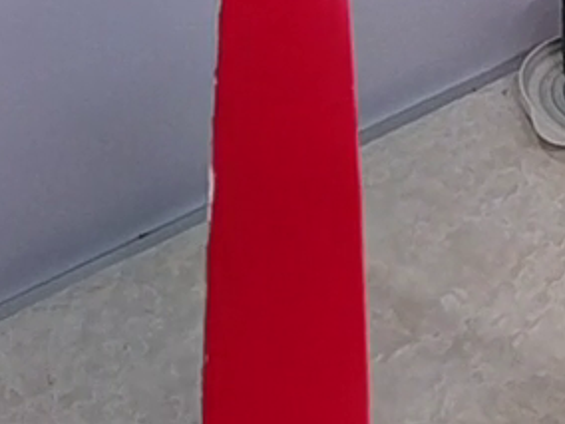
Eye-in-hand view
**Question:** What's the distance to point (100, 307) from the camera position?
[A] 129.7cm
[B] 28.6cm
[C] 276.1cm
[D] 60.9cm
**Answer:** [D] 60.9cm

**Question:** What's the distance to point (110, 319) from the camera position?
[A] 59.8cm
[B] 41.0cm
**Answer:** [A] 59.8cm

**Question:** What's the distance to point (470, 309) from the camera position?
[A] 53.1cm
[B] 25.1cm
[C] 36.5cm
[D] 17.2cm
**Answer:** [A] 53.1cm

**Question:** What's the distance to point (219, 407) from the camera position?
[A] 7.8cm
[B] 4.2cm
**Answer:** [A] 7.8cm

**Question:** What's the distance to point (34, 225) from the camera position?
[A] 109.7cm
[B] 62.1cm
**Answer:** [B] 62.1cm

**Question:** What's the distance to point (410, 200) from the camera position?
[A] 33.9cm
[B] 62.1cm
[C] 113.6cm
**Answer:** [B] 62.1cm

